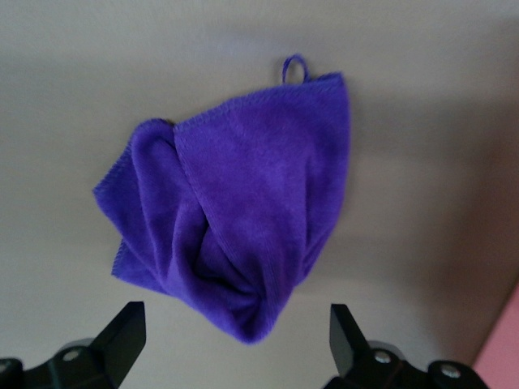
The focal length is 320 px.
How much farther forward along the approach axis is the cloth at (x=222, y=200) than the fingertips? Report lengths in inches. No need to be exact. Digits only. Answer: 1
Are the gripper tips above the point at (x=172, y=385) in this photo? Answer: yes
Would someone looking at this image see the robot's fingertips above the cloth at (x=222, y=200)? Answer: no
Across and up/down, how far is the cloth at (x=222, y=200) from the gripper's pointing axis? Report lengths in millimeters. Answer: left 12, then up 54
